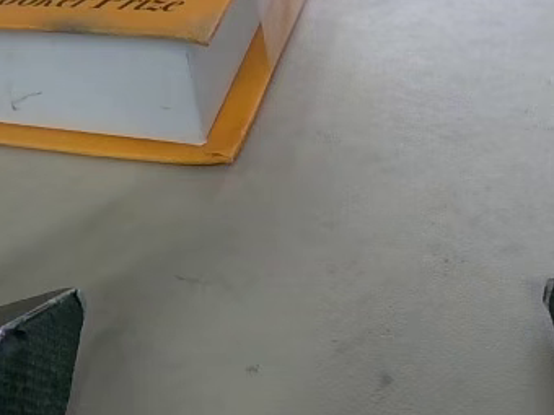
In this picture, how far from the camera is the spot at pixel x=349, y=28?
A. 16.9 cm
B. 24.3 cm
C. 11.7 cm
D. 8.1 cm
A
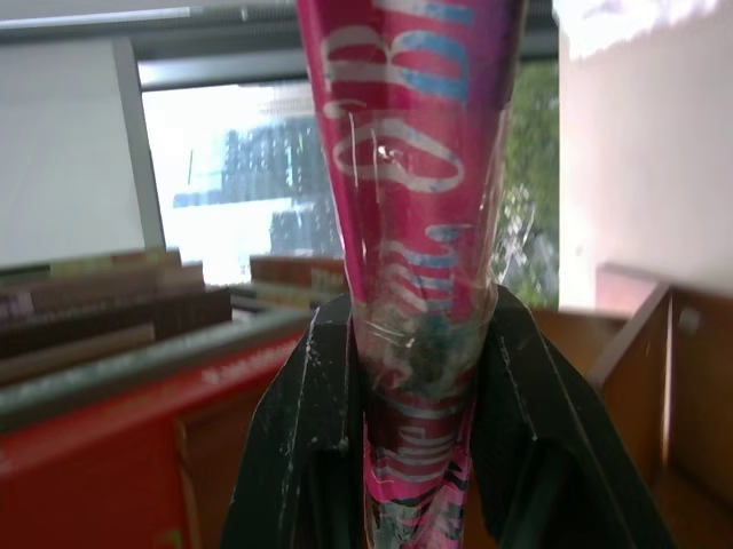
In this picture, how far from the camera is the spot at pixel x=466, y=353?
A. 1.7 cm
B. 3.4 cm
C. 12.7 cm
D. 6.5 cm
D
